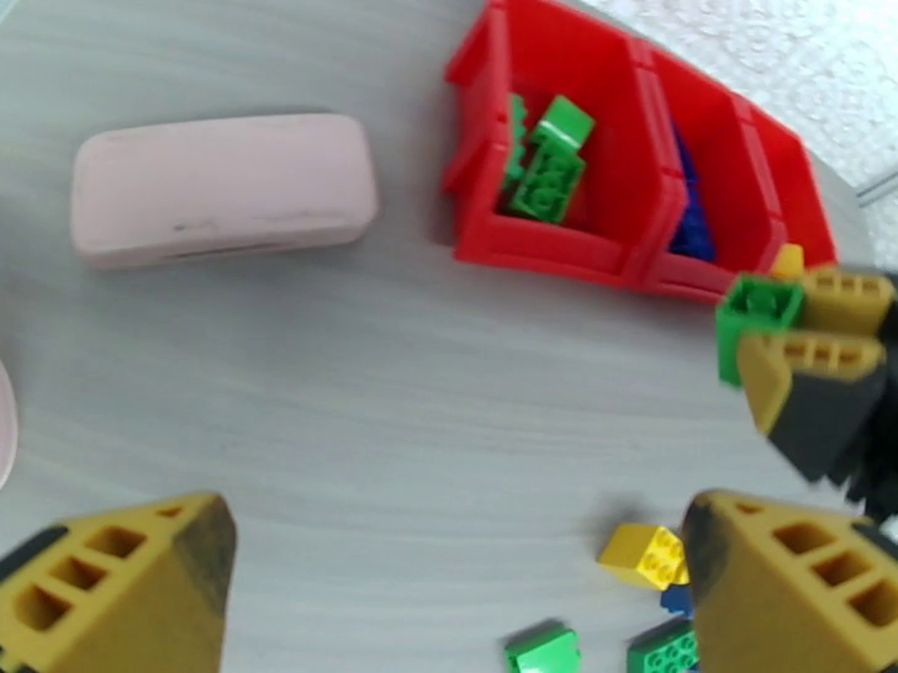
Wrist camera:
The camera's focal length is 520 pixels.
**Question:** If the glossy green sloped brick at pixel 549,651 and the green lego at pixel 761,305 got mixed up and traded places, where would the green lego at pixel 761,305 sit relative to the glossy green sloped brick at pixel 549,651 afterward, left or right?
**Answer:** Left

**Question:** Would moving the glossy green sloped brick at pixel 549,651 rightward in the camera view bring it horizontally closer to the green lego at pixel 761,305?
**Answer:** Yes

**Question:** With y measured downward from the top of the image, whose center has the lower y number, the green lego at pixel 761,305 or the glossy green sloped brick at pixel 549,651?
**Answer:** The green lego

